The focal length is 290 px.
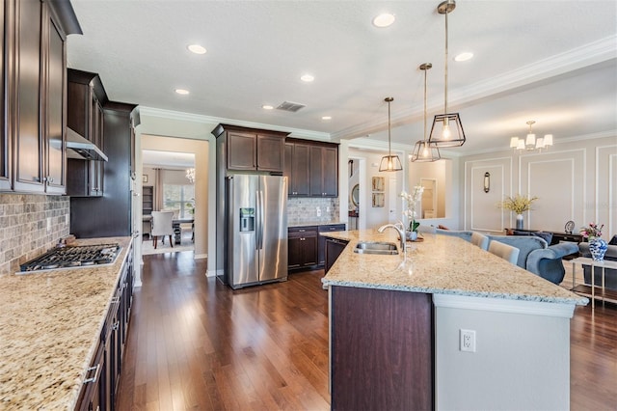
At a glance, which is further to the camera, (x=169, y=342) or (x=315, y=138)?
(x=315, y=138)

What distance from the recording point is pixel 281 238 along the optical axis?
477 cm

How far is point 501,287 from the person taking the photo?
4.98 feet

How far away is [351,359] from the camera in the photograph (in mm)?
1729

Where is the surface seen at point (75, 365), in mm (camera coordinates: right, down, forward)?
(-660, 452, 824)

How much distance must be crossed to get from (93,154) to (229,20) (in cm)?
153

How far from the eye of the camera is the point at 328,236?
159 inches

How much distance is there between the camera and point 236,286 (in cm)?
436

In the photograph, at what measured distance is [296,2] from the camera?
77.9 inches

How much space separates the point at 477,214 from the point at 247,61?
313 inches

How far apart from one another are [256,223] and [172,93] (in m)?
2.11

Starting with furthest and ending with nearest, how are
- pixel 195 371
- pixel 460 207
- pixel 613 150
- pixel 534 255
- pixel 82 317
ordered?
pixel 460 207 → pixel 613 150 → pixel 534 255 → pixel 195 371 → pixel 82 317

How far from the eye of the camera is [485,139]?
661 centimetres

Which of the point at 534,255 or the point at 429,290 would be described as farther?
the point at 534,255

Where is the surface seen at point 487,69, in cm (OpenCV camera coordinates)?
(181, -137, 294)

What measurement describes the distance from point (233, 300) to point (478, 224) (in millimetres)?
7428

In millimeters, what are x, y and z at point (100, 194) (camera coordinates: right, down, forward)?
(-2150, -115, 3008)

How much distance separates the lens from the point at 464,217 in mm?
8688

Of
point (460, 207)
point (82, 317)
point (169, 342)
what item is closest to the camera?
point (82, 317)

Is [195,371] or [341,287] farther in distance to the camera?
[195,371]

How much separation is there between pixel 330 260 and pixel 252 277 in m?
1.26

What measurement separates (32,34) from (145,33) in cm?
117

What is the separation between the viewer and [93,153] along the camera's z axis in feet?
7.61
